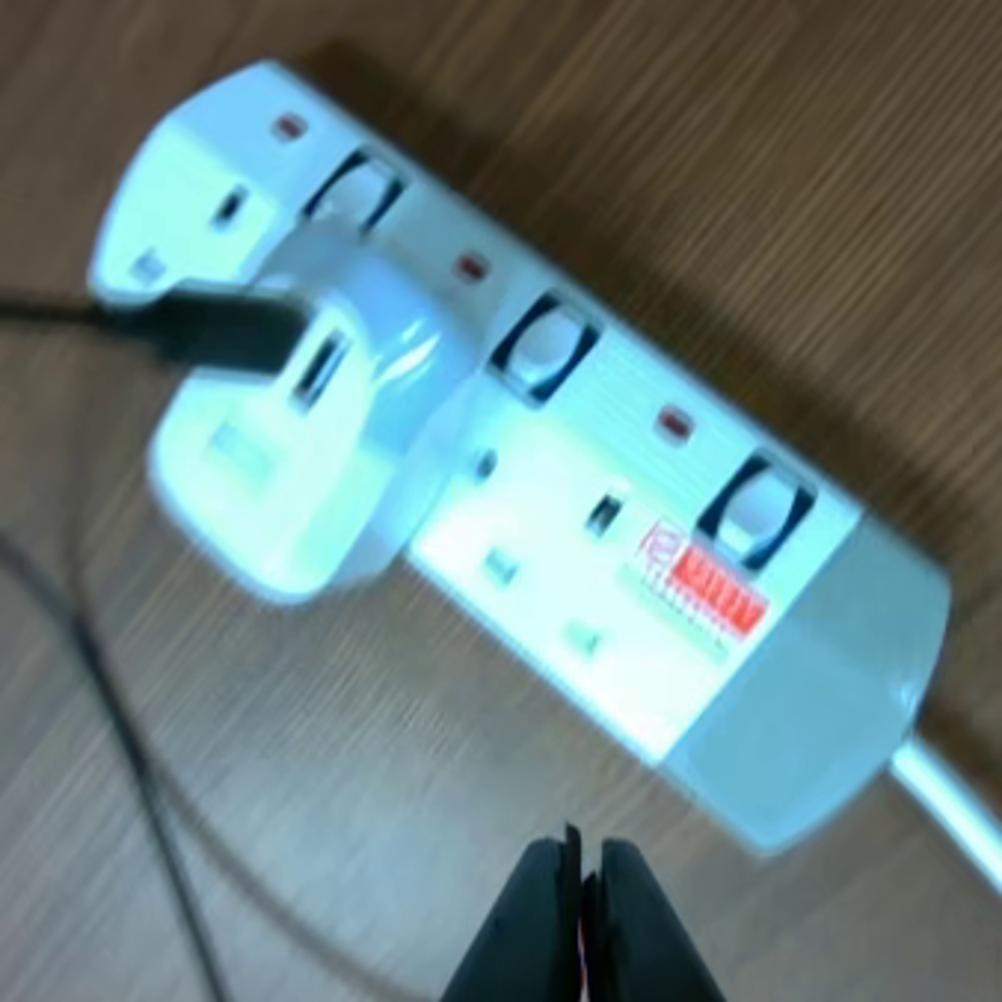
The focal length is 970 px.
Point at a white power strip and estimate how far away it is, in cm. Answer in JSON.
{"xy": [635, 535], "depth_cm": 19.1}
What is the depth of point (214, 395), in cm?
17.8
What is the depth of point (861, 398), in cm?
20.0
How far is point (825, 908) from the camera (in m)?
0.213
